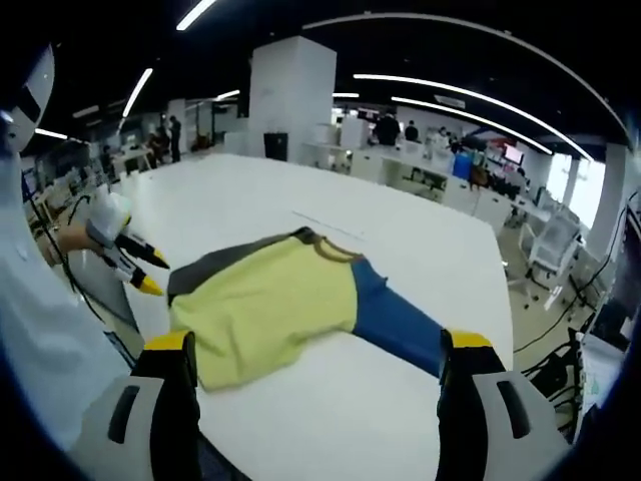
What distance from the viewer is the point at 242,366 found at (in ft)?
0.823

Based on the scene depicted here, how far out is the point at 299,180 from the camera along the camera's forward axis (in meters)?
1.054

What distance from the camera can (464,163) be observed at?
1813 mm

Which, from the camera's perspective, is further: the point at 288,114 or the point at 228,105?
the point at 228,105

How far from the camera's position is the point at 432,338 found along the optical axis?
0.311 meters

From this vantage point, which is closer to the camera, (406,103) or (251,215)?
(251,215)

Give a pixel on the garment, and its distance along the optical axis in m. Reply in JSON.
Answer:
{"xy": [265, 306], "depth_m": 0.367}

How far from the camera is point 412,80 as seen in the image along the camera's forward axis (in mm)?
3471

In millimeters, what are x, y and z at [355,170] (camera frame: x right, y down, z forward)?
(466, -868, 2489)

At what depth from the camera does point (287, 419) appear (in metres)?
0.200

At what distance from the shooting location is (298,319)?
0.346 meters

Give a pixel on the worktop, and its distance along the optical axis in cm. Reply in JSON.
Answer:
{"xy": [331, 222], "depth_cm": 67.3}

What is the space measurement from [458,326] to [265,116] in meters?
3.524

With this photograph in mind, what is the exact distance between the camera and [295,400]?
226 mm

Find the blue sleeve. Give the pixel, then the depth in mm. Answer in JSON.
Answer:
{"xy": [396, 323], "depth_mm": 344}

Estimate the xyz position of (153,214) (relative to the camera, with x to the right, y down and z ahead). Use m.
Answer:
(-0.646, -0.105, 0.655)

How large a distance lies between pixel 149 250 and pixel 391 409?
1.554ft

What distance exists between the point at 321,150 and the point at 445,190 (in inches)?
77.07

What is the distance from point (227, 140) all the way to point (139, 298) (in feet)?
7.043

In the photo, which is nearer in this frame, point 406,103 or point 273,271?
point 273,271
